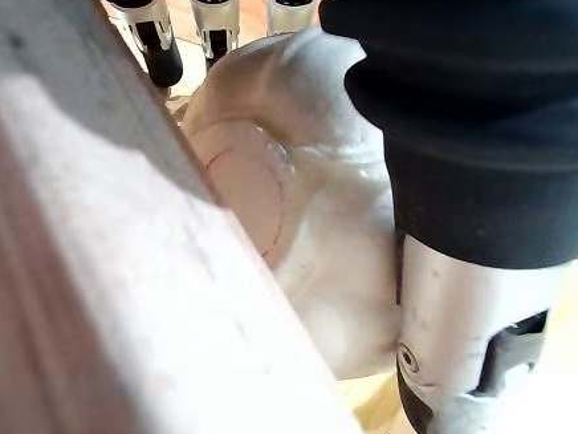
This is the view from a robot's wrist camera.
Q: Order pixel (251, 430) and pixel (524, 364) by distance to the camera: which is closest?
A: pixel (251, 430)
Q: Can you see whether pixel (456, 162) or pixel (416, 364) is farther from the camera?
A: pixel (416, 364)
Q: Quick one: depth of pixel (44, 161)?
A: approx. 0.051 meters
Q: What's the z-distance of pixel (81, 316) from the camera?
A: approx. 0.047 meters
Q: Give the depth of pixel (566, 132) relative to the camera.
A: approx. 0.059 meters
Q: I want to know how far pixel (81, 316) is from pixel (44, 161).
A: approx. 0.021 meters
